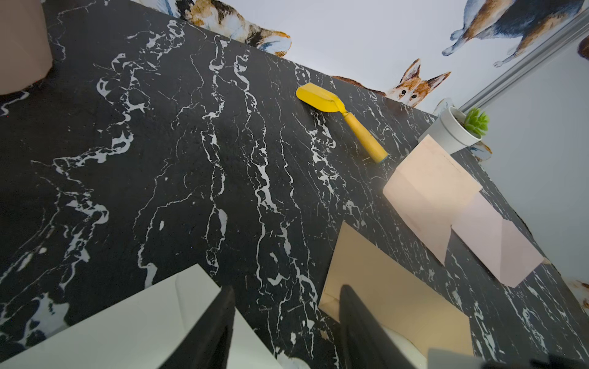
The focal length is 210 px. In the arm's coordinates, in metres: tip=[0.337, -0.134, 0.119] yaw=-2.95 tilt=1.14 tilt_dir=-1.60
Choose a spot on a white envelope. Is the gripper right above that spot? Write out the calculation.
White envelope: at (127, 319)
Going straight down, the gripper lands at: (233, 316)
Gap right in the picture: about -0.074 m
Gap up in the picture: about -0.004 m
Picture right, in the arm's axes = (cos(yaw), sin(yaw)) = (cos(-2.95), sin(-2.95)) = (-0.982, -0.190)
Picture up, in the arm's axes = (-sin(yaw), cos(yaw)) = (0.190, -0.982)
Move = gap right * picture right + gap up * picture up = -0.074 * (-0.982, -0.190) + (-0.004) * (0.190, -0.982) = (0.072, 0.018) m
Target = tip + move = (0.337, -0.134) + (0.072, 0.018) = (0.409, -0.116) m
Length of the move = sqrt(0.072^2 + 0.018^2) = 0.074 m
Lined up (within 0.02 m)? 0.074 >= 0.02, so no
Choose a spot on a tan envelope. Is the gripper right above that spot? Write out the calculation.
Tan envelope: at (392, 288)
Going straight down, the gripper lands at: (233, 316)
Gap right in the picture: about 0.194 m
Gap up in the picture: about 0.034 m
Picture right, in the arm's axes = (cos(yaw), sin(yaw)) = (cos(-2.95), sin(-2.95)) = (-0.982, -0.190)
Picture up, in the arm's axes = (-sin(yaw), cos(yaw)) = (0.190, -0.982)
Move = gap right * picture right + gap up * picture up = 0.194 * (-0.982, -0.190) + 0.034 * (0.190, -0.982) = (-0.184, -0.070) m
Target = tip + move = (0.337, -0.134) + (-0.184, -0.070) = (0.153, -0.204) m
Length of the move = sqrt((-0.184)^2 + (-0.070)^2) = 0.197 m
Lined up (within 0.02 m)? 0.197 >= 0.02, so no
